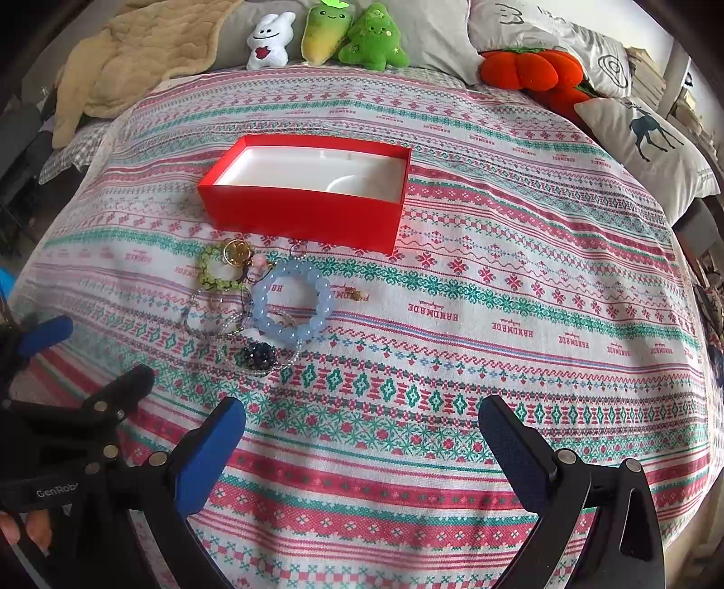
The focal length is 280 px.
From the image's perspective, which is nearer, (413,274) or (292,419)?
(292,419)

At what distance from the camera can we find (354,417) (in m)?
0.168

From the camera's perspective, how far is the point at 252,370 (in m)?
0.181

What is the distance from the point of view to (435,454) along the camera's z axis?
0.522ft

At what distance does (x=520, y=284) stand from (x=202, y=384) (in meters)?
0.276

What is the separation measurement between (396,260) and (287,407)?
5.78 inches

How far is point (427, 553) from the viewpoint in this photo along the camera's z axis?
5.01 inches

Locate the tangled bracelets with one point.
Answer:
(272,308)

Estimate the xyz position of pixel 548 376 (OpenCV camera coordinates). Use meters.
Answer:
(0.155, 0.048, 0.193)

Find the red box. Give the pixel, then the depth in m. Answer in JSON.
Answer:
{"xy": [308, 213], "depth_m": 0.209}

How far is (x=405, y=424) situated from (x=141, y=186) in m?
0.418

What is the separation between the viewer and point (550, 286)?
233mm

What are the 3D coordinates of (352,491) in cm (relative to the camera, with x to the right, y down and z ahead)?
(-0.6, 10.4, 14.6)

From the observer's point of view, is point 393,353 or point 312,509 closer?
point 312,509

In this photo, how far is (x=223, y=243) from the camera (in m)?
0.234

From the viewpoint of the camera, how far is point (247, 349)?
18.9 centimetres

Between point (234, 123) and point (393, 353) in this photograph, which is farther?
point (234, 123)

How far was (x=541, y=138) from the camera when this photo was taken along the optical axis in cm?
31.7

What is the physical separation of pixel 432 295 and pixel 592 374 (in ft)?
0.565
